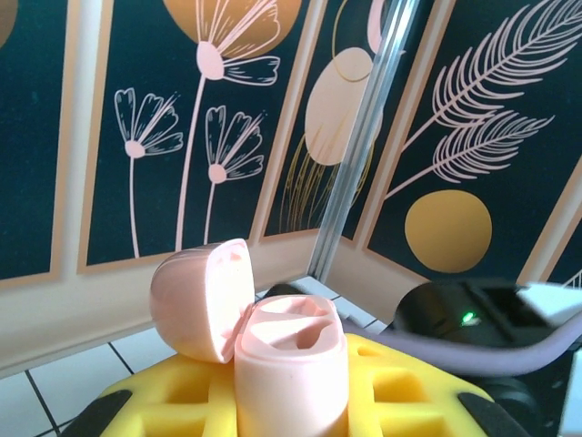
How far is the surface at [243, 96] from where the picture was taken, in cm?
56.5 cm.
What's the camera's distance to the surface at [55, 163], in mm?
404 mm.
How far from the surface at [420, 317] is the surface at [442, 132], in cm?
64.8 cm.
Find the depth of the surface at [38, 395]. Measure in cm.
41.4 cm.
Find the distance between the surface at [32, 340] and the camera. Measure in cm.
46.1 cm.
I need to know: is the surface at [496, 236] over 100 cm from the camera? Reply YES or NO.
NO.
